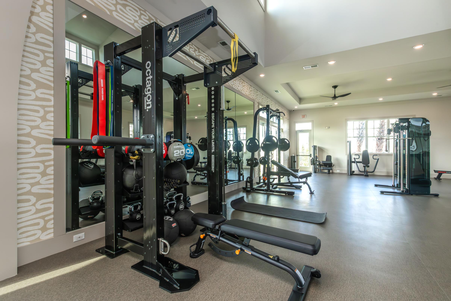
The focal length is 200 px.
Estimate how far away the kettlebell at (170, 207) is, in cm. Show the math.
Edge pixels: (168, 200), (168, 215)
Physical size ≈ 20.5 cm
Size in pixels = 215 − 200 = 15 px
Depth = focal length × physical size / size in pixels = 200 × 20.5 / 15 = 273.3 cm
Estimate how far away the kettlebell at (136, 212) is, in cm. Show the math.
Edge pixels: (136, 202), (136, 220)
Physical size ≈ 24.2 cm
Size in pixels = 220 − 202 = 18 px
Depth = focal length × physical size / size in pixels = 200 × 24.2 / 18 = 268.9 cm
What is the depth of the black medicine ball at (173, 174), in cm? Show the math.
Edge pixels: (164, 168), (186, 177)
Physical size ≈ 31.0 cm
Size in pixels = √((186 − 164)² + (177 − 168)²) = 24 px
Depth = focal length × physical size / size in pixels = 200 × 31.0 / 24 = 258.3 cm
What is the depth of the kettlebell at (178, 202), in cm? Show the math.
Edge pixels: (177, 193), (180, 210)
Physical size ≈ 24.1 cm
Size in pixels = √((180 − 177)² + (210 − 193)²) = 17 px
Depth = focal length × physical size / size in pixels = 200 × 24.1 / 17 = 283.5 cm
